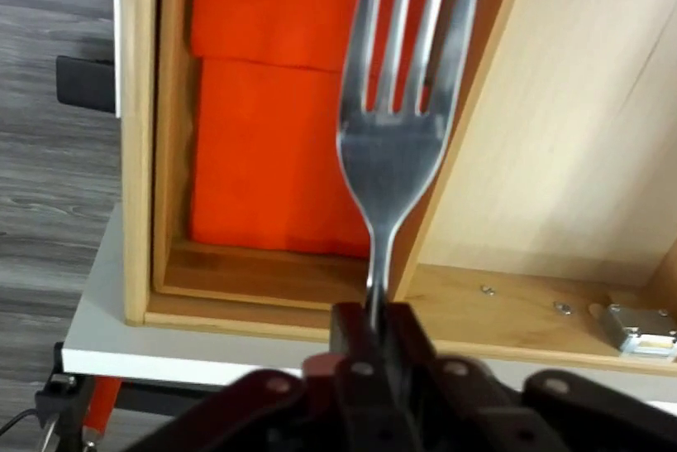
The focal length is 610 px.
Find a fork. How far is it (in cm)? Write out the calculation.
Position in the image: (389, 140)
Opposite edges: (336, 142), (440, 162)
Apparent size = √((440 - 336)² + (162 - 142)²) = 106 px
Physical size ≈ 2.7 cm
Depth = focal length · physical size / apparent size = 610 · 2.7 / 106 = 15.5 cm
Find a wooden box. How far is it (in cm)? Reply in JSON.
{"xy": [606, 200], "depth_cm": 40.6}
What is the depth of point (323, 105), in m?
0.349
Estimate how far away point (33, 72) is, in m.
1.088
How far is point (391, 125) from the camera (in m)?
0.155
